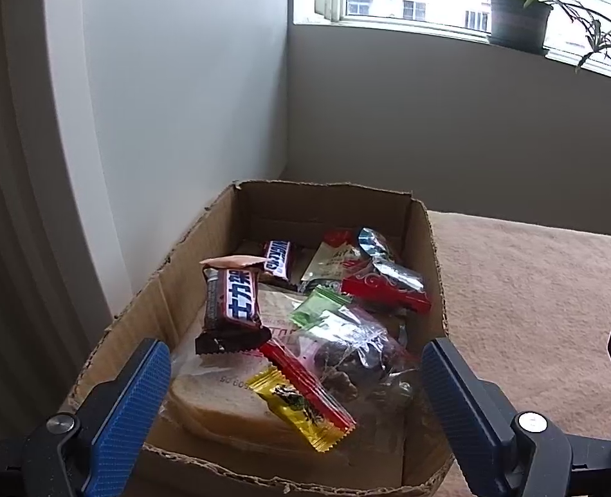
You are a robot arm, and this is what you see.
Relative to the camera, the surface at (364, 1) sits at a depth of 130.0 cm.
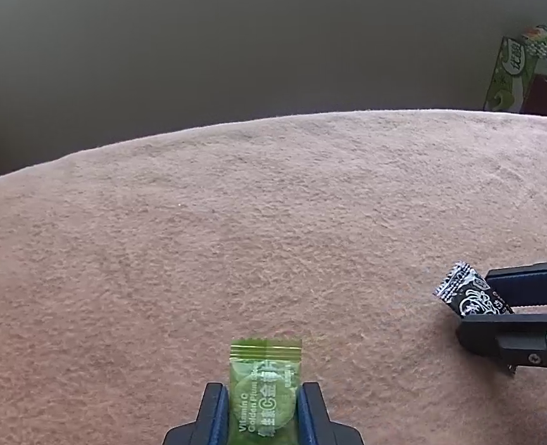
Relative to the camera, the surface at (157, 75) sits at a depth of 61.8 cm.
